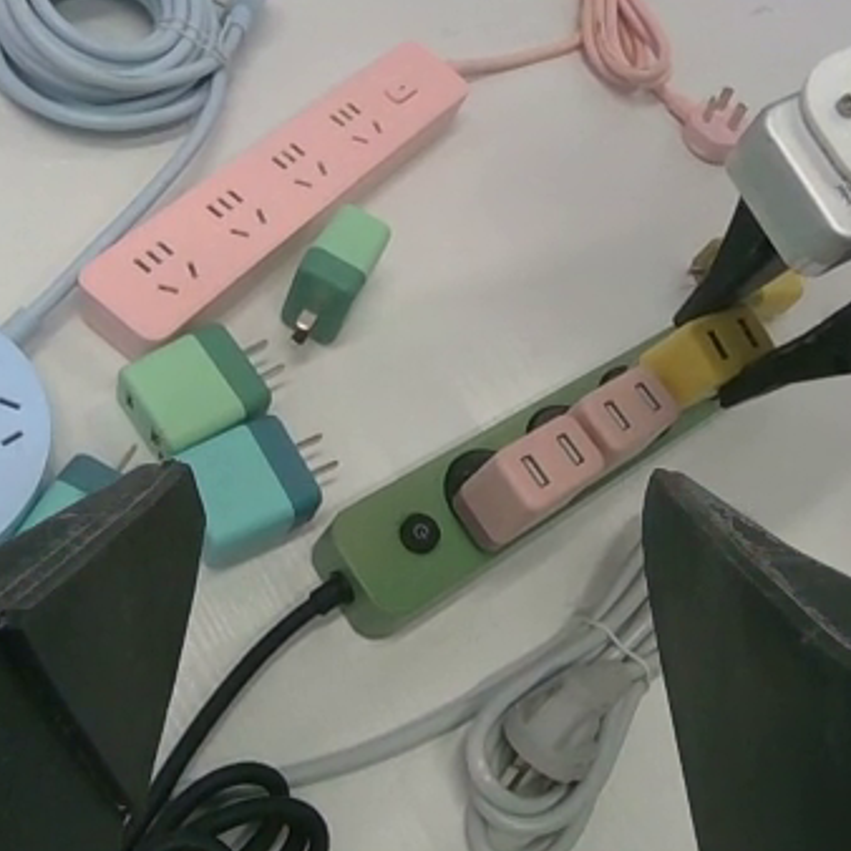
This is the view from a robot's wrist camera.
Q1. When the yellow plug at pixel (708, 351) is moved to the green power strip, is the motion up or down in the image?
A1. Down

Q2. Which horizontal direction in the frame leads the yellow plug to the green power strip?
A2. Left

